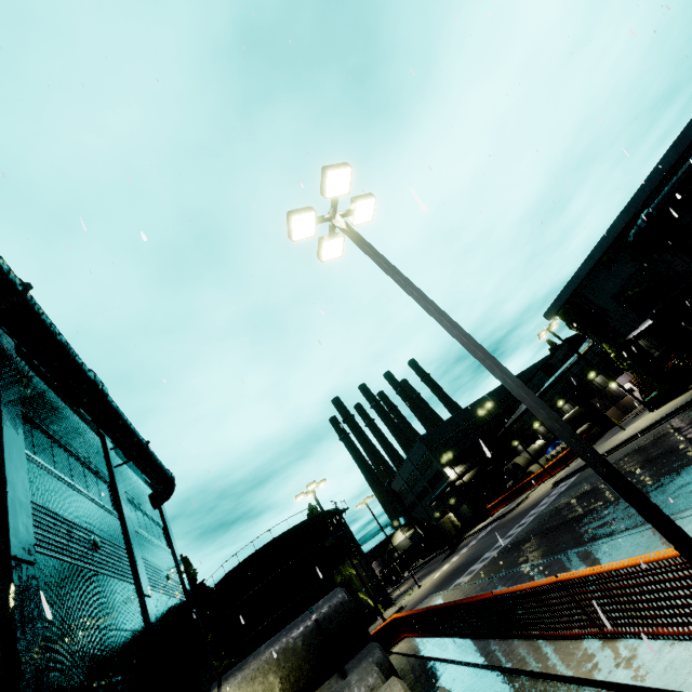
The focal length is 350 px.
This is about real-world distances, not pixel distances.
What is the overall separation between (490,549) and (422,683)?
17.6 m

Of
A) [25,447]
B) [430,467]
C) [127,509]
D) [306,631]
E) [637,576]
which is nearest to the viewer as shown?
[637,576]

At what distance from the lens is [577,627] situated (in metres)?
6.99

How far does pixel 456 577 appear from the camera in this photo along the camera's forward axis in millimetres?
25922

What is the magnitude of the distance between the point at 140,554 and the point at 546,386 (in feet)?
151

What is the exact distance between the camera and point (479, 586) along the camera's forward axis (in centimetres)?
1702

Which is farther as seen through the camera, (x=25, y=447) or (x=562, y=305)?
(x=562, y=305)

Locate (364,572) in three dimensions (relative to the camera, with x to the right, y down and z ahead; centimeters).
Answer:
(216, 2582, 3944)

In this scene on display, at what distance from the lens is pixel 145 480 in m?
21.4

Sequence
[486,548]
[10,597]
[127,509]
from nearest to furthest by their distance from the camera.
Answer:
[10,597] < [127,509] < [486,548]

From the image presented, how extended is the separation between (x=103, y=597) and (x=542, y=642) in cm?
1221

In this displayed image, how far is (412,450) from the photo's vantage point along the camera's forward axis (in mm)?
61562

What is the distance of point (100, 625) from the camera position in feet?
31.8

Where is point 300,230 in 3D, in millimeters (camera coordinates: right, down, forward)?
(-1099, -2754, 8273)

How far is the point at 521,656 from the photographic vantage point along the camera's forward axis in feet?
26.4

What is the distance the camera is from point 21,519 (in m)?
7.90

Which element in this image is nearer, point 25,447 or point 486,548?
point 25,447

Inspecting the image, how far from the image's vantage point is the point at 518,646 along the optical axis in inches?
340

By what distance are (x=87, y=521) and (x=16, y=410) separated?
4538 mm

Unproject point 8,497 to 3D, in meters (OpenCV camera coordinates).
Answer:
(-7.60, 3.41, 7.78)

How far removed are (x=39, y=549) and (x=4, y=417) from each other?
11.3 feet

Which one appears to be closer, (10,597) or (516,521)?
(10,597)

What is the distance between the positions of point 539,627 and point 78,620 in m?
11.4
